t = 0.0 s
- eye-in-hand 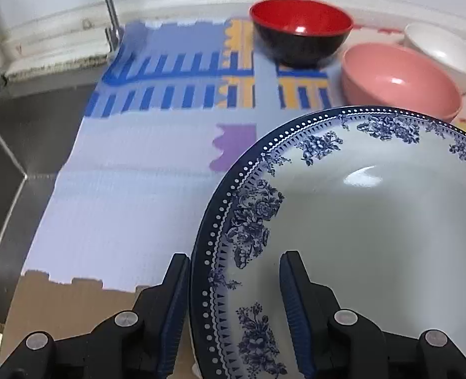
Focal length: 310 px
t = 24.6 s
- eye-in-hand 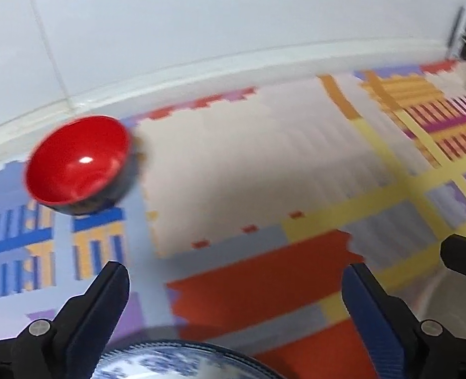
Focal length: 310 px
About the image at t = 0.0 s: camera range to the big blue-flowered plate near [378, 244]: 0.135 m
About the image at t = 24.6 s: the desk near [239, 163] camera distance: 0.340 m
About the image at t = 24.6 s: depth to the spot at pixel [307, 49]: 0.410 m
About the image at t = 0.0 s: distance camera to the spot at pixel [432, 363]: 0.055 m
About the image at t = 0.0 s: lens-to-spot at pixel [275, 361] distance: 0.099 m
